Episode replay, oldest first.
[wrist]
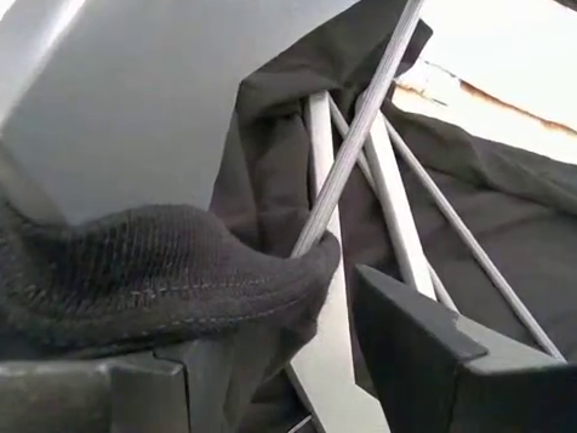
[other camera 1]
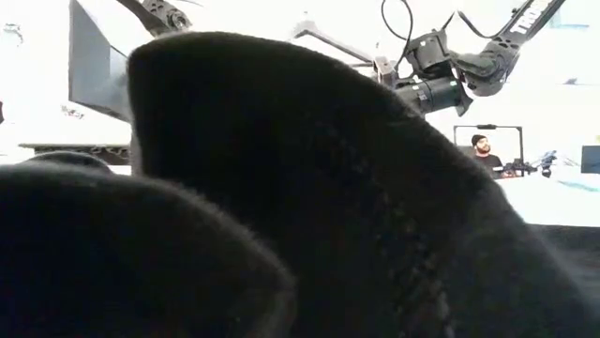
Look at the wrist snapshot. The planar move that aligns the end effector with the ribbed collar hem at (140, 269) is 0.03 m to the left and 0.02 m up.
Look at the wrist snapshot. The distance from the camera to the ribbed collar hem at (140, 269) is 0.08 m.
